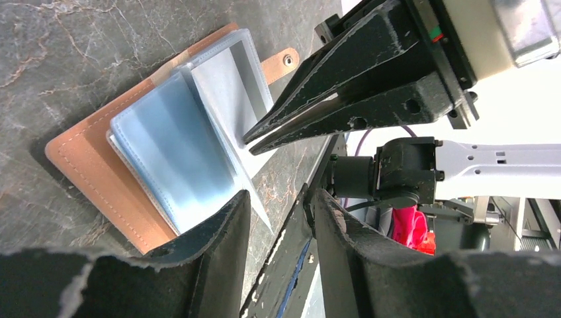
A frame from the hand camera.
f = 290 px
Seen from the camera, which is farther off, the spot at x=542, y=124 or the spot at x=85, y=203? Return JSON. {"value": "spot at x=542, y=124"}
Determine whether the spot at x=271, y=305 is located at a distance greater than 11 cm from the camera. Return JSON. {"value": true}
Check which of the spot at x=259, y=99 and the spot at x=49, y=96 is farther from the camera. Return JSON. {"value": "spot at x=259, y=99"}
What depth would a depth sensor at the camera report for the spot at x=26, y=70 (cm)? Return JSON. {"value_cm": 10.5}
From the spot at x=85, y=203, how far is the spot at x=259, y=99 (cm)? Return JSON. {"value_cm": 12.8}
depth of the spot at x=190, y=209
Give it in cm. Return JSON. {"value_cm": 16.2}
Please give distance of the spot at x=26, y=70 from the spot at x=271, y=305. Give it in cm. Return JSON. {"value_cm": 25.9}
